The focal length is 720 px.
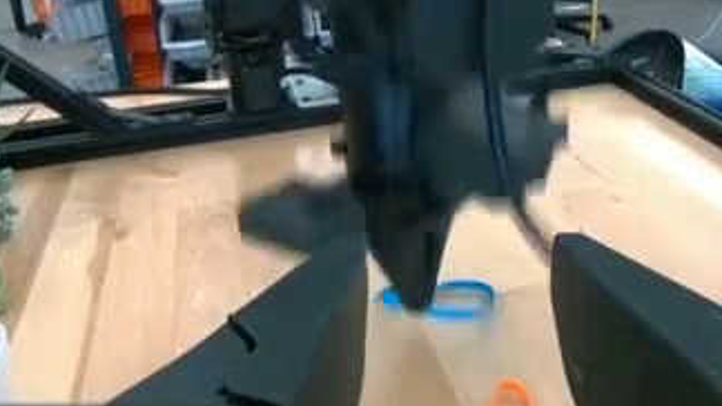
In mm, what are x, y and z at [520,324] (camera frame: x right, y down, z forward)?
(89, 67, 407)

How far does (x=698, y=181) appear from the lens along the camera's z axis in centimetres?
53.2

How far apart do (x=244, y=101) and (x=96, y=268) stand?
239 mm

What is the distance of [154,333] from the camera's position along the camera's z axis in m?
0.43

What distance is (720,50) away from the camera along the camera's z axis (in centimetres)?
297.3

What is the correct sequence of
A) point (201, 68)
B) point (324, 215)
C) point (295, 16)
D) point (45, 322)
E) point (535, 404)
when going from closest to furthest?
point (324, 215), point (535, 404), point (45, 322), point (295, 16), point (201, 68)

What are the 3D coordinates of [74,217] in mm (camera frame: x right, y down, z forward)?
(-219, 10, 562)

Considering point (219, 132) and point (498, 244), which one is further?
point (219, 132)

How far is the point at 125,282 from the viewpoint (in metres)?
0.48

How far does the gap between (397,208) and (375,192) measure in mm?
15

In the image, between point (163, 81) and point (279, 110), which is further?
point (163, 81)

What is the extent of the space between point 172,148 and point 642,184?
0.41m

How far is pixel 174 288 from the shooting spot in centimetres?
46.9

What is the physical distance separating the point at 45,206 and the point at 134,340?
21.6 cm

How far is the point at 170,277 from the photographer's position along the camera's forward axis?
47.9 cm

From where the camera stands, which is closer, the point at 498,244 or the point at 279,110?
the point at 498,244

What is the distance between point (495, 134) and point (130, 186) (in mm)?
385

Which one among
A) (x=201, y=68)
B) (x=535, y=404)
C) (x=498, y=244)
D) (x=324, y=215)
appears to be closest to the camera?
(x=324, y=215)

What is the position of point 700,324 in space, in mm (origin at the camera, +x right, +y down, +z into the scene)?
(35, 12, 74)

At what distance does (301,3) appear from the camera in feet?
2.09

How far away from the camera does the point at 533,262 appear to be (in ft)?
1.51

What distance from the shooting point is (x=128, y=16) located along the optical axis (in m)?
2.37

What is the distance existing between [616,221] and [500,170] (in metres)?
0.20
